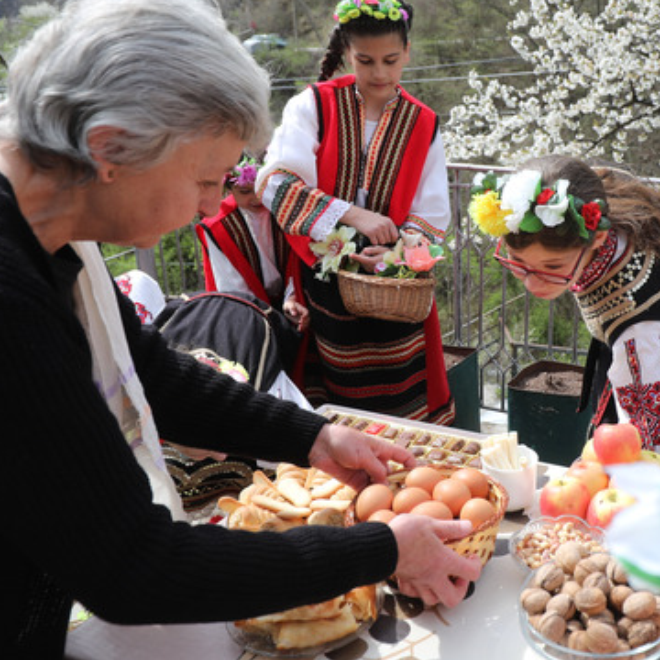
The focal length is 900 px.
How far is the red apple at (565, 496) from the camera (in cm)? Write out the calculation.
Opposite edges: (539, 496), (591, 496)
Actual span ≈ 10.8 cm
Span in the image = 591 − 539 = 52 px
Distance from the camera = focal length × actual span / span in the image = 900 × 10.8 / 52 = 186.9 cm
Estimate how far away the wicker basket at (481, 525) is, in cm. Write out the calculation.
Opposite edges: (492, 479), (470, 558)
Actual span ≈ 15.8 cm
Span in the image = √((492 − 470)² + (558 − 479)²) = 82 px
Distance from the camera = focal length × actual span / span in the image = 900 × 15.8 / 82 = 173.4 cm
